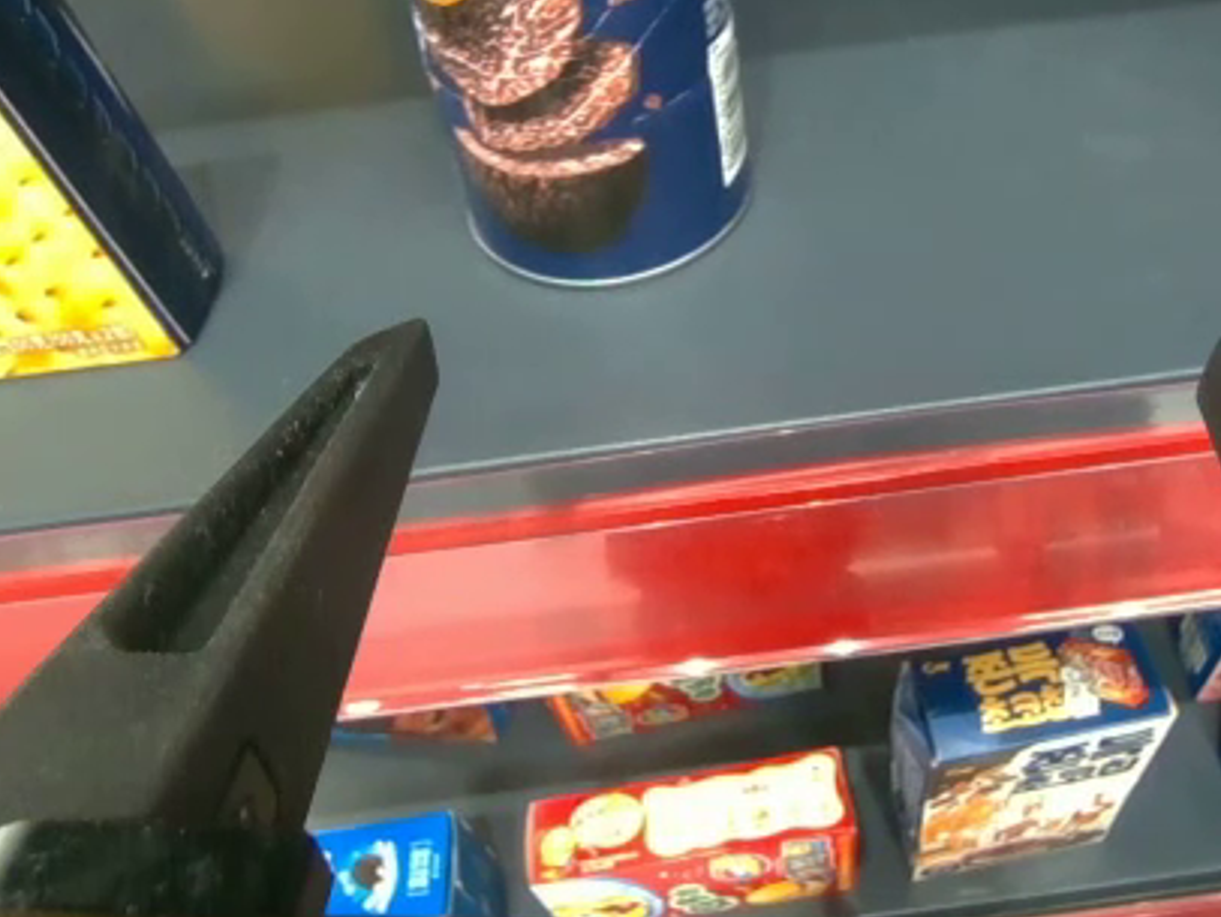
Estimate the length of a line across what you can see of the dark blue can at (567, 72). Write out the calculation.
Physical size ≈ 6.0 cm
Opposite edges: (431, 79), (738, 65)
Size in the image = √((738 - 431)² + (79 - 65)²) = 307 px
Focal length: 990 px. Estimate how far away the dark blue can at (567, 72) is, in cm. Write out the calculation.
Depth = focal length · physical size / size in the image = 990 · 6.0 / 307 = 19.3 cm
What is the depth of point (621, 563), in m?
0.186
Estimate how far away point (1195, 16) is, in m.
0.265
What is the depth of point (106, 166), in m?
0.192
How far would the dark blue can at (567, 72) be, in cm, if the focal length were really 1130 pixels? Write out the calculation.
Depth = focal length · physical size / size in the image = 1130 · 6.0 / 307 = 22.1 cm
